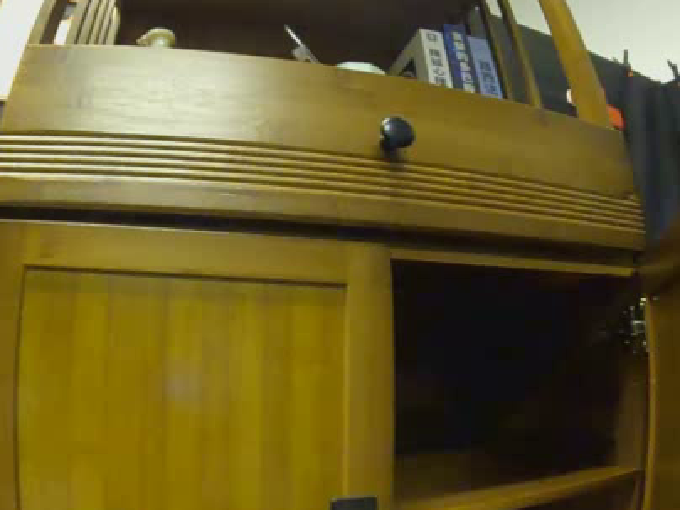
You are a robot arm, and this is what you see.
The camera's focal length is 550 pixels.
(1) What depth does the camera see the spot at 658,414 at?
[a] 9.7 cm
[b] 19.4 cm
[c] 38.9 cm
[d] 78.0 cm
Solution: c
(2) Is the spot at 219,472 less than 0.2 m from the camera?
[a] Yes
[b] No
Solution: b
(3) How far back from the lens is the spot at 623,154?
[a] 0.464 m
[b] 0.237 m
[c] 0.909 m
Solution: a
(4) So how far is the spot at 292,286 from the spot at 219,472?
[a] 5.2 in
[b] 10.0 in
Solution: a
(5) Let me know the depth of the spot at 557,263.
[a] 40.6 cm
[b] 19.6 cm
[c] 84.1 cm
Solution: a
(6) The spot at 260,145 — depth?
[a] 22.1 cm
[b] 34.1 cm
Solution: b
